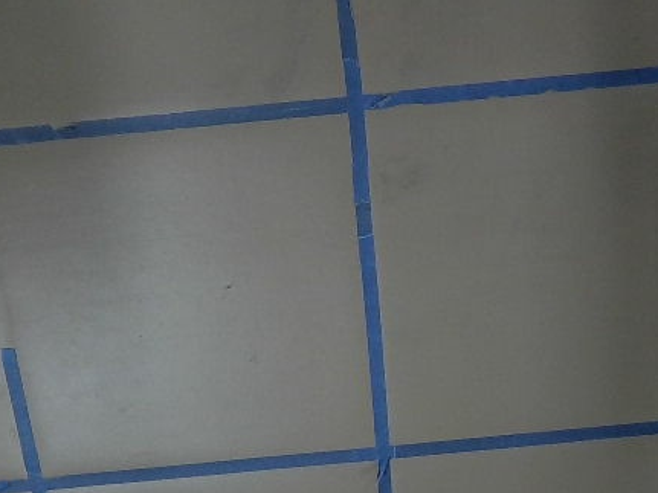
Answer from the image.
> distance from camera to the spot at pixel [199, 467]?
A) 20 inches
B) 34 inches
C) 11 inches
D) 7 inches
A
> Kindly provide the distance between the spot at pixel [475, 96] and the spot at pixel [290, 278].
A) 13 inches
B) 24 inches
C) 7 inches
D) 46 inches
C
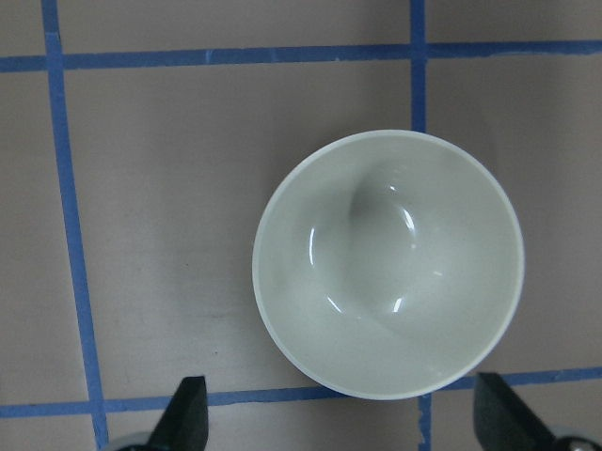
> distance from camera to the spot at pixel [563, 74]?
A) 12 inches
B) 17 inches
A
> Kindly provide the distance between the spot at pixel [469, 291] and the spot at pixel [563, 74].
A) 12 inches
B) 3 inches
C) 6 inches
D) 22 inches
C
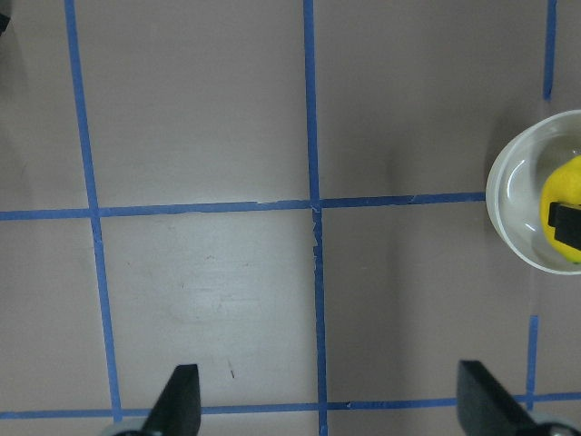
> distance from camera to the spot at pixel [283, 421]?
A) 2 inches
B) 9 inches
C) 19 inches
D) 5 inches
C
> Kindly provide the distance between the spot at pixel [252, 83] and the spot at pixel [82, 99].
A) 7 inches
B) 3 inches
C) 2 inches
A
